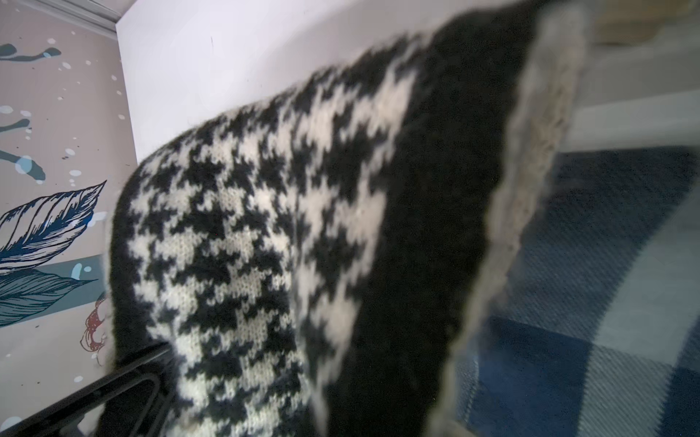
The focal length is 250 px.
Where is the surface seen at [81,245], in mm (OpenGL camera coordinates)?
(-514, -52, -466)

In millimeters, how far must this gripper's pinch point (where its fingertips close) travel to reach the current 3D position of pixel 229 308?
73

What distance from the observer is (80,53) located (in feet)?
1.57

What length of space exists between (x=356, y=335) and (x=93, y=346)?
68.3 centimetres

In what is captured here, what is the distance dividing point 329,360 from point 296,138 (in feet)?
0.23

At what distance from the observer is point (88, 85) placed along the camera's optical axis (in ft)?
1.59

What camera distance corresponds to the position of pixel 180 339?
122mm

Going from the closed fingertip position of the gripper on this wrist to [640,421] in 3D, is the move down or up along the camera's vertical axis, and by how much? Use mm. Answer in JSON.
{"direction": "down", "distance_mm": 46}

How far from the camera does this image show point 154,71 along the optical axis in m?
0.44

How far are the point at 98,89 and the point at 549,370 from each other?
2.594 ft

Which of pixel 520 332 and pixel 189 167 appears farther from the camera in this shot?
pixel 520 332

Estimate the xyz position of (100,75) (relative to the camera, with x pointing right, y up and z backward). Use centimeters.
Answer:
(-51.4, 27.1, -50.2)

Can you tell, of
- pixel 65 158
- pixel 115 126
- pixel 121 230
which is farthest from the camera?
pixel 115 126

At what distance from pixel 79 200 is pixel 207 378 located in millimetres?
576

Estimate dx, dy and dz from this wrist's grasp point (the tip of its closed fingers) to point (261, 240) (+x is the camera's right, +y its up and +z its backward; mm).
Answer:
(-45, 40, -27)

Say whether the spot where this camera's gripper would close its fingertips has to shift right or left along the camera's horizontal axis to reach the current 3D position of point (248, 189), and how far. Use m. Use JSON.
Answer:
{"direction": "left", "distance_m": 0.048}

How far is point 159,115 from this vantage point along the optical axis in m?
0.45

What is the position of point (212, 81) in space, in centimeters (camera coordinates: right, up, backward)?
(-21.2, 19.3, -37.4)

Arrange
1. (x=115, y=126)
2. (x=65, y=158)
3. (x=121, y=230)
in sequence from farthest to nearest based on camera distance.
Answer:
(x=115, y=126) → (x=65, y=158) → (x=121, y=230)

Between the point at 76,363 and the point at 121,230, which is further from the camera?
the point at 76,363

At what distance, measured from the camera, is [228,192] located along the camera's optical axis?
4.56 inches

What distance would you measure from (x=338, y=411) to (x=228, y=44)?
1.418 ft

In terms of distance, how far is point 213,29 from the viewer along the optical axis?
1.182 feet

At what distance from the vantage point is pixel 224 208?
0.12 meters

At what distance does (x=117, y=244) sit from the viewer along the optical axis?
135 mm

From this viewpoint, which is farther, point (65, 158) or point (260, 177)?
point (65, 158)

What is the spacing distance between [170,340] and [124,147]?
23.71 inches
